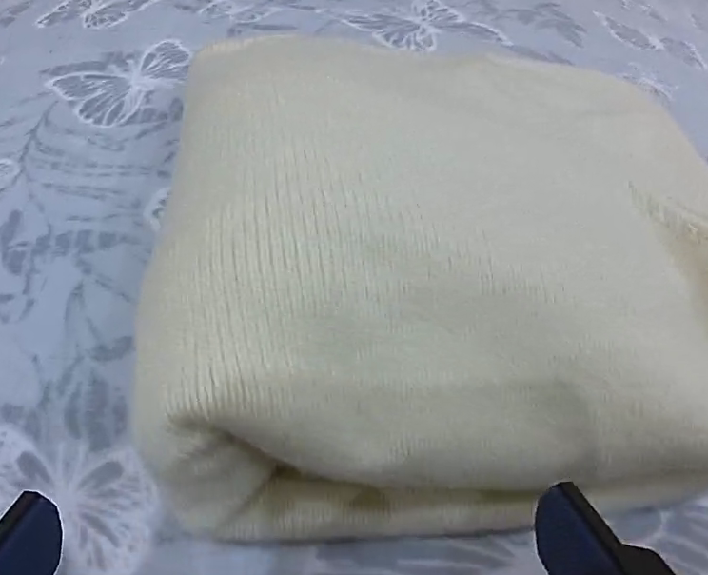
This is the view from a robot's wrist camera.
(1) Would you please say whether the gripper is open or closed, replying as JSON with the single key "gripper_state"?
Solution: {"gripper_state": "open"}
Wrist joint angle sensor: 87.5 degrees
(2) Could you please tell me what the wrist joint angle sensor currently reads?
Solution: The wrist joint angle sensor reads 87.5 degrees.
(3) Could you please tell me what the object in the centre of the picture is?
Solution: It is a folded, cream-coloured knitted item with a ribbed texture.
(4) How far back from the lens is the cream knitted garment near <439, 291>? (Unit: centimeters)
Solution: The depth is 15.1 cm.
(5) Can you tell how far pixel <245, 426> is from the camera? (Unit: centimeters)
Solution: The depth is 12.8 cm.
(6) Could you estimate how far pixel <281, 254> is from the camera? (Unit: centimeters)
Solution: Looks like 14.8 cm.
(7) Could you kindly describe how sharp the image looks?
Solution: The image is somewhat soft and slightly blurry, with little fine detail.
